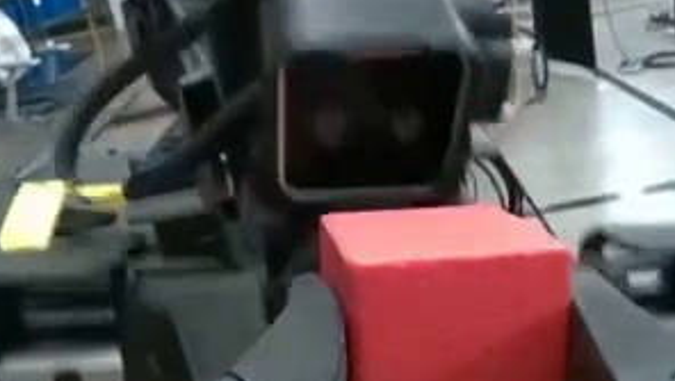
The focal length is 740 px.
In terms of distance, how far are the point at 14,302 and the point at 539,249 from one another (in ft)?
0.40

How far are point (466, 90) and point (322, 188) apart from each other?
1.56 inches

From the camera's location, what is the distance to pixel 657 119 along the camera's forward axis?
3.77m

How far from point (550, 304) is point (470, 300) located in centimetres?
1.1

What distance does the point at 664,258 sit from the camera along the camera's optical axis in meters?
0.18

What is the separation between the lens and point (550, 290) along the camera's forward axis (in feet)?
0.31

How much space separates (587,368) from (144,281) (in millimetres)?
112

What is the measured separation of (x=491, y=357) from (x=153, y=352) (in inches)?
3.63

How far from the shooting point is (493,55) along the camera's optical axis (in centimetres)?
17.3

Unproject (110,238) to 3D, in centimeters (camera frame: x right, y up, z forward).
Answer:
(-5.5, -1.2, 18.0)

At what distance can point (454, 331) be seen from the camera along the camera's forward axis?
0.302 feet

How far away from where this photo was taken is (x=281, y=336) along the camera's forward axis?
0.09 m

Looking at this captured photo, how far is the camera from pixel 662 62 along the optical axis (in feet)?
15.44

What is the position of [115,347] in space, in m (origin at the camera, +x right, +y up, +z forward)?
(-0.050, -0.036, 0.167)

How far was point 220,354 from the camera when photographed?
0.514 feet

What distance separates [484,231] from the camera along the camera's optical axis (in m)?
0.10

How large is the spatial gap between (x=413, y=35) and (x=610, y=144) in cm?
364.8

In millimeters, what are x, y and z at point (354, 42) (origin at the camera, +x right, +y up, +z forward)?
(4, 32, 158)
